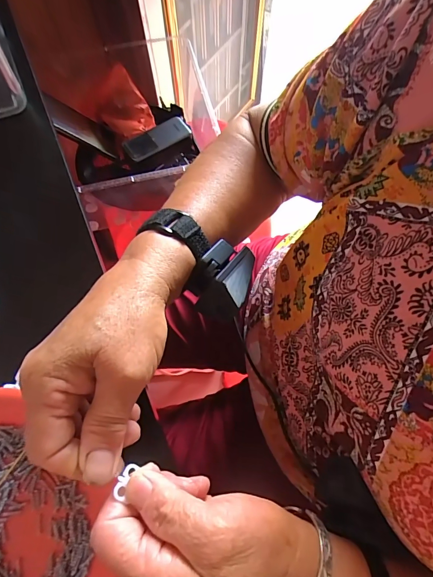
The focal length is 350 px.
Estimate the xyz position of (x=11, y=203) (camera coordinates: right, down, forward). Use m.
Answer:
(-0.199, -0.083, 0.344)

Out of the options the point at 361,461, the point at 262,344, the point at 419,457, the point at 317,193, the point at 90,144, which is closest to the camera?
the point at 419,457

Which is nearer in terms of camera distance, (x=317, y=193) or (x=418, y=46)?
(x=418, y=46)

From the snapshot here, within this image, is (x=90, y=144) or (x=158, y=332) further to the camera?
(x=90, y=144)

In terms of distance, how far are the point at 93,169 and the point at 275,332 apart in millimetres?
524

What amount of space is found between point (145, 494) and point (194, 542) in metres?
0.036

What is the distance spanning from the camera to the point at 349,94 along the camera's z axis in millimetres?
210

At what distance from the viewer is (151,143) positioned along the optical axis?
650 mm

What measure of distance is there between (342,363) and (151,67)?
67.1 centimetres

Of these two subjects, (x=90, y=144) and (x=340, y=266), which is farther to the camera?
(x=90, y=144)

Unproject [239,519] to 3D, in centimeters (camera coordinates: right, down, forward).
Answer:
(1.1, 11.3, 17.1)

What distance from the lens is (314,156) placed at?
25.0 cm

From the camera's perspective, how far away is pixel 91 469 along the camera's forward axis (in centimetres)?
18.3

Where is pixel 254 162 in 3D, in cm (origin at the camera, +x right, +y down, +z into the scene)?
(3.3, -11.0, 30.3)

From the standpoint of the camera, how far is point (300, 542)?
186mm

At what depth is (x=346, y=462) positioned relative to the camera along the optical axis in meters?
0.231

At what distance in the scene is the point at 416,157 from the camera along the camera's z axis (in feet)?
0.574

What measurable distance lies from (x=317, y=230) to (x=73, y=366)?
18.0 centimetres

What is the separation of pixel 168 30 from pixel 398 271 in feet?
2.139

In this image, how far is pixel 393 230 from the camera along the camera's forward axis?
0.199 m

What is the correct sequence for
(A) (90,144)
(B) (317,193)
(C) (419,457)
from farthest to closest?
1. (A) (90,144)
2. (B) (317,193)
3. (C) (419,457)

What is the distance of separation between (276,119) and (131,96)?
50.2cm

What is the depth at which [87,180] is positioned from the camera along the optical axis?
661 mm
